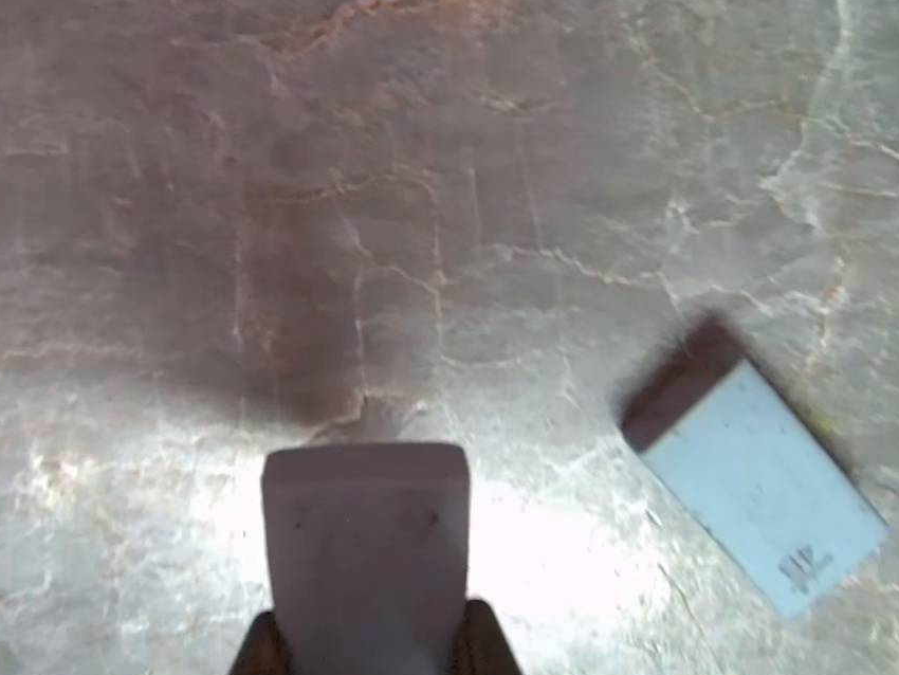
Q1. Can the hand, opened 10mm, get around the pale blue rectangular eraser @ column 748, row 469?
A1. Nope

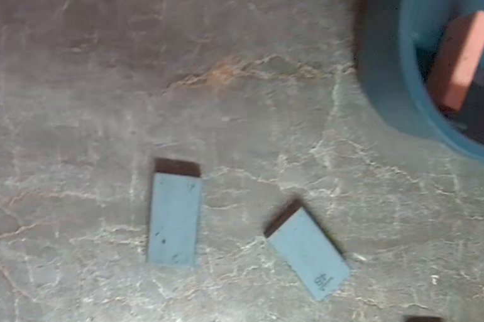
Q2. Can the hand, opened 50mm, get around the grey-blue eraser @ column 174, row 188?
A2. Yep

